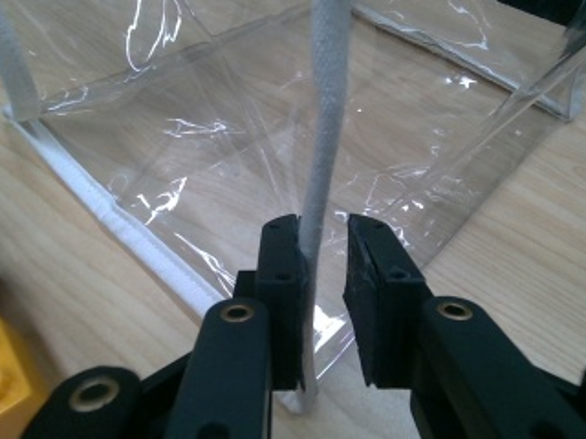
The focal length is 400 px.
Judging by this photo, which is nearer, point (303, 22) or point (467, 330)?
point (467, 330)

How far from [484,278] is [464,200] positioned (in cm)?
4.3

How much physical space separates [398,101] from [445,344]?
0.674 ft

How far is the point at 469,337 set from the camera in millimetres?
62

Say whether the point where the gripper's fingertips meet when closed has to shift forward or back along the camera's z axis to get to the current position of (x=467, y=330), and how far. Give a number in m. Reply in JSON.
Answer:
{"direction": "back", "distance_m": 0.048}

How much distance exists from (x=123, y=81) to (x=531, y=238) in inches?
8.97

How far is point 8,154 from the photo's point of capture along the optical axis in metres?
0.186

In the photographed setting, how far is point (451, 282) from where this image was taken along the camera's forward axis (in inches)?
6.40

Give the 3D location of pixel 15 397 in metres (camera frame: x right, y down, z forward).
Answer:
(-0.074, 0.048, 0.105)

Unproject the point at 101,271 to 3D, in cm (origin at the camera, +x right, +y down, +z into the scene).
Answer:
(-7.3, 2.0, 15.2)

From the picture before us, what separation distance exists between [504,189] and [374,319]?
157 mm

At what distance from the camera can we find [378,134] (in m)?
0.219

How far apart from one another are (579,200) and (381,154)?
101 millimetres

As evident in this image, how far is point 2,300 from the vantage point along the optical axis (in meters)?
0.141

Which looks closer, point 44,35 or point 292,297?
point 292,297

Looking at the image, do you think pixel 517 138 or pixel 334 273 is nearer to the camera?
pixel 334 273

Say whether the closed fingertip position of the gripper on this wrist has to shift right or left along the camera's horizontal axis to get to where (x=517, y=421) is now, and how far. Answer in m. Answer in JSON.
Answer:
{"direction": "right", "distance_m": 0.018}

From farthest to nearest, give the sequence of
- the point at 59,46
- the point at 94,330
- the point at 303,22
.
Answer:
the point at 303,22, the point at 59,46, the point at 94,330

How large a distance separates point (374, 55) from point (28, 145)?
216mm

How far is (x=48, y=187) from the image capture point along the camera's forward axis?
0.576 ft

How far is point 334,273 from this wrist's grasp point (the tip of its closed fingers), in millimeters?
51

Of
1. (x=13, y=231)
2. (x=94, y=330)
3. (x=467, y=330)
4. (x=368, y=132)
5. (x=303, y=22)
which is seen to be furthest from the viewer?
(x=303, y=22)

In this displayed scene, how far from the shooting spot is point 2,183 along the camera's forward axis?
17.4 cm

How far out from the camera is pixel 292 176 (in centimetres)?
19.2

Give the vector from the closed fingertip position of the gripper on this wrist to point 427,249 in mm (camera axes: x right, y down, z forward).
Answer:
(50, 6, 59)

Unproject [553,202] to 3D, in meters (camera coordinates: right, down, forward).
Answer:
(0.130, -0.009, 0.198)

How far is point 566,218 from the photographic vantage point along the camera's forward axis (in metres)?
0.191
